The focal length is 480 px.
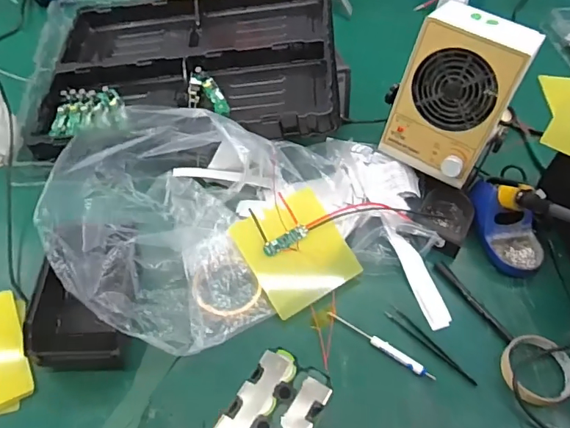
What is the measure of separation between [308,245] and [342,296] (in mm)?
83

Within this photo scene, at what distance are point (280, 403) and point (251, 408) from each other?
26mm

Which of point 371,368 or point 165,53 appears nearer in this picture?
point 371,368

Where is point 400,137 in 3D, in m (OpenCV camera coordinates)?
(0.170, -0.113, 0.708)

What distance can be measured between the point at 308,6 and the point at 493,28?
335 mm

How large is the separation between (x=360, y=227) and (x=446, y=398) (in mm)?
246

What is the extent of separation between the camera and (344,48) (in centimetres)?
105.9

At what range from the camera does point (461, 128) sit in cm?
65.8

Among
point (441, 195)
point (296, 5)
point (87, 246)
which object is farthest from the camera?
point (296, 5)

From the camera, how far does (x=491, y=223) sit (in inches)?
26.88

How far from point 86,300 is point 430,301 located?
42.6cm

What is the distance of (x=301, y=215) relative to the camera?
0.653m

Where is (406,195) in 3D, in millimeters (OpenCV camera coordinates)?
(179, -27, 710)

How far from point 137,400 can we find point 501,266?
50.3 centimetres

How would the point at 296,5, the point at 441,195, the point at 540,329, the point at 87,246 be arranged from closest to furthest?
the point at 87,246, the point at 540,329, the point at 441,195, the point at 296,5

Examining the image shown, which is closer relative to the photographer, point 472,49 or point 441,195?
point 472,49

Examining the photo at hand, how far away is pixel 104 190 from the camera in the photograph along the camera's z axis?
61.9 cm

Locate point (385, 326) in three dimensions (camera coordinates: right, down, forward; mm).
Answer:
(129, 145, 621)

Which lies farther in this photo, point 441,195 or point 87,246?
point 441,195

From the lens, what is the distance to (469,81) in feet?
2.038

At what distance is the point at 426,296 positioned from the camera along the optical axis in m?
0.641

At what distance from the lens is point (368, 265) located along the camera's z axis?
2.183 feet

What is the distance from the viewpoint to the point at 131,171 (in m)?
0.691
